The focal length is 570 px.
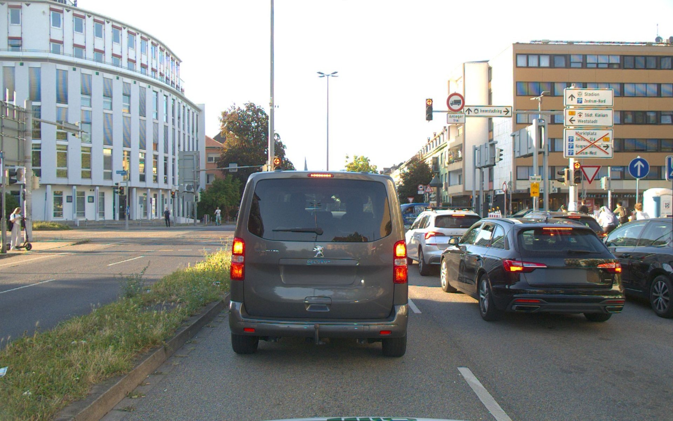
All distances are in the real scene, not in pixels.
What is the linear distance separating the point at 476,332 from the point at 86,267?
39.0 ft

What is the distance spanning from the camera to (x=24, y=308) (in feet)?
29.3

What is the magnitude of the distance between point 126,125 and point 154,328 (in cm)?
6214

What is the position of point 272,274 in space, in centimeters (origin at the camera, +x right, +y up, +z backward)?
(-68, -62, -550)

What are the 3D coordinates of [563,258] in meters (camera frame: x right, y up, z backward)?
(2.88, -0.64, -7.37)

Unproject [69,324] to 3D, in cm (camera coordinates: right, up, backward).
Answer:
(-318, -131, -660)

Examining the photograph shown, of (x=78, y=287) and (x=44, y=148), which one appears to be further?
(x=44, y=148)

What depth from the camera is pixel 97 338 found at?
590 centimetres

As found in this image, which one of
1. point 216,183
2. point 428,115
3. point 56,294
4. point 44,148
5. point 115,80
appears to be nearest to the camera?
point 56,294

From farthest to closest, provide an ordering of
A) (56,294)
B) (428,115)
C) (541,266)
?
1. (428,115)
2. (56,294)
3. (541,266)

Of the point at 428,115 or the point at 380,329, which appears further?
the point at 428,115

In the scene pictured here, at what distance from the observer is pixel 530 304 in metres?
7.27

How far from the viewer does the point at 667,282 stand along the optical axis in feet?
28.2

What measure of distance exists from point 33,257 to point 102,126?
146 ft

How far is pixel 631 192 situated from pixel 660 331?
6040 cm

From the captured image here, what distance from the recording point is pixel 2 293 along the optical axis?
10695 millimetres

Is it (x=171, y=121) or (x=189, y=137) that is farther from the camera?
(x=189, y=137)

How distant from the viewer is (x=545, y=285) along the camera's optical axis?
735 cm

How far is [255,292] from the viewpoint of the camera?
5.52 metres

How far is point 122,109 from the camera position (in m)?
62.5

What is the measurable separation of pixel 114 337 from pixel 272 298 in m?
1.77

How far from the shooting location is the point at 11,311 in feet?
28.2

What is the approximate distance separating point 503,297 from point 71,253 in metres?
18.5
